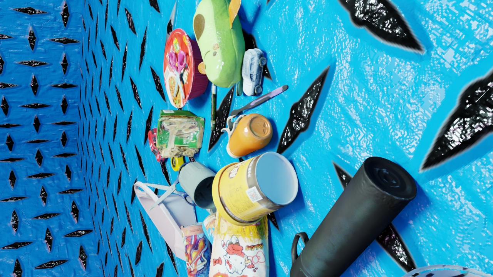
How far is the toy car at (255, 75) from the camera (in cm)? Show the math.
Opposite edges: (256, 48), (249, 96)
Actual size ≈ 9.2 cm
Apparent size = √((256 - 249)² + (96 - 48)²) = 49 px
Focal length ≈ 350 px
Distance from the camera = focal length × actual size / apparent size = 350 × 9.2 / 49 = 65.7 cm
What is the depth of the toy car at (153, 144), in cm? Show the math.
Opposite edges: (152, 128), (161, 162)
Actual size ≈ 11.6 cm
Apparent size = √((161 - 152)² + (162 - 128)²) = 35 px
Distance from the camera = focal length × actual size / apparent size = 350 × 11.6 / 35 = 116.0 cm
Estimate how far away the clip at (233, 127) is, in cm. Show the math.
Opposite edges: (244, 114), (228, 138)
Actual size ≈ 6.1 cm
Apparent size = √((244 - 228)² + (138 - 114)²) = 29 px
Distance from the camera = focal length × actual size / apparent size = 350 × 6.1 / 29 = 73.6 cm
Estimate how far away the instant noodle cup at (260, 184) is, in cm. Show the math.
Opposite edges: (213, 202), (297, 176)
Actual size ≈ 15.3 cm
Apparent size = √((297 - 213)² + (202 - 176)²) = 88 px
Distance from the camera = focal length × actual size / apparent size = 350 × 15.3 / 88 = 60.9 cm
